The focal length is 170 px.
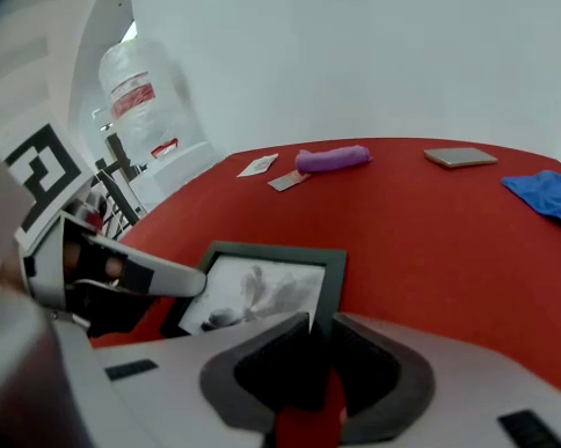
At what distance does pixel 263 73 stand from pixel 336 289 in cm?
63.7

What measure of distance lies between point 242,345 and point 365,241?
14.7 centimetres

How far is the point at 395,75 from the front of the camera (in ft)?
1.008

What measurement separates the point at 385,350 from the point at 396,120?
0.542 metres

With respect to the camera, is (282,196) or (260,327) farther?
(282,196)

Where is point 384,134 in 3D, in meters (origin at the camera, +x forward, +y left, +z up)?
(0.415, -0.288, 0.263)

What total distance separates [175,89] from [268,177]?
0.600 m

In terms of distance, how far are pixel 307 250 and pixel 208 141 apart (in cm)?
78.5

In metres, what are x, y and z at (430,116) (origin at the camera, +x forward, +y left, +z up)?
(0.317, -0.384, 0.299)

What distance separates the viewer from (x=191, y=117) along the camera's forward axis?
25.78 inches

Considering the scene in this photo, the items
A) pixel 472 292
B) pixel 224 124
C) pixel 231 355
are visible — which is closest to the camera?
pixel 231 355

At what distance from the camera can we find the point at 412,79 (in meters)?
0.290

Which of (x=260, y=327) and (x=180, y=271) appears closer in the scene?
(x=260, y=327)

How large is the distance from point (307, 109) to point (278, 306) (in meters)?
0.549

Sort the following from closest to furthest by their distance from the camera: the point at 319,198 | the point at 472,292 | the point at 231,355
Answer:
the point at 231,355
the point at 472,292
the point at 319,198

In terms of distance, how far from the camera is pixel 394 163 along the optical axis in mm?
279

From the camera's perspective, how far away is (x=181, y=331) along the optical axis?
0.487ft

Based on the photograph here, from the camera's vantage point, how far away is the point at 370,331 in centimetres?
7.1

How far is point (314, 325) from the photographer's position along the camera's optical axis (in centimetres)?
11.5

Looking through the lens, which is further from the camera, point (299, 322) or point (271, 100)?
point (271, 100)

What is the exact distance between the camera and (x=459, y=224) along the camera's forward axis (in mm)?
133

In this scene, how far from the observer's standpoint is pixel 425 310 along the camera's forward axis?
93 mm

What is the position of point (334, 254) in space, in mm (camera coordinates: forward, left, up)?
(146, -47, -27)
